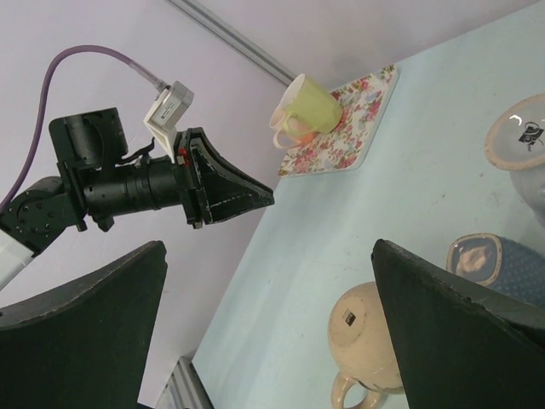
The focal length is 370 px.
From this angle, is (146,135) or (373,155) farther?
(146,135)

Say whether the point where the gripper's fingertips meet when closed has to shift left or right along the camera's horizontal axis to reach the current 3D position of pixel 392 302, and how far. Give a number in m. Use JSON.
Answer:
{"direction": "right", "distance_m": 0.044}

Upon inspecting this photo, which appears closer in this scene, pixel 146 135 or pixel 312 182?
pixel 312 182

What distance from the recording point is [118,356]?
0.103 m

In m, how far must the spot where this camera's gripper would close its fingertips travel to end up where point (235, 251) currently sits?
0.771

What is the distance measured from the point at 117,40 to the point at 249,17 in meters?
0.286

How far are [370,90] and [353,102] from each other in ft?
0.143

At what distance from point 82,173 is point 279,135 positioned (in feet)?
1.620

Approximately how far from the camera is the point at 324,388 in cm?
44.5

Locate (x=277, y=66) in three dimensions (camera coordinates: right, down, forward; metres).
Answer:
(0.011, -0.341, 0.904)

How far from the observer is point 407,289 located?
0.115 m

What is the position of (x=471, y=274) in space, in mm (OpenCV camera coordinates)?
(141, 50, 259)

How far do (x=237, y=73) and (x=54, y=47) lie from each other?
387 millimetres

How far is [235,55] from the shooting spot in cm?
88.4

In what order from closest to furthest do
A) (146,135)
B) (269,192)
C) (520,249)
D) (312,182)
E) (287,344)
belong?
(520,249) < (269,192) < (287,344) < (312,182) < (146,135)

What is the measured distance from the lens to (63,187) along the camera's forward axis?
0.383 m

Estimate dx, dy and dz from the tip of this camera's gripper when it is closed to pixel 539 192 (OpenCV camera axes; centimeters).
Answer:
(20.0, -2.6, 12.2)

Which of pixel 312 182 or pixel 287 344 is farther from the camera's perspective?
pixel 312 182

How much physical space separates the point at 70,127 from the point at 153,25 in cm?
54.1

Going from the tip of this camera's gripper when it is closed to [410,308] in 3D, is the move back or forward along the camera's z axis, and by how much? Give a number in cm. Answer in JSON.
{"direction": "back", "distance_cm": 3.8}

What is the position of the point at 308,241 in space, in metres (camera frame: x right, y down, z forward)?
(0.062, 0.064, 0.636)

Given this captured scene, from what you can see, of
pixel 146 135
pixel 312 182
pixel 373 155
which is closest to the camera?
pixel 373 155

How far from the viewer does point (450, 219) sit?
0.410 metres

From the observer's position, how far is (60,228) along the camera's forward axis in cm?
38.6

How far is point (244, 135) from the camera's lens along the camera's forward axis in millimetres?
906

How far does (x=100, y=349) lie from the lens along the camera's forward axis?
9.2 centimetres

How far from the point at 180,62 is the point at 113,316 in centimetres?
83.1
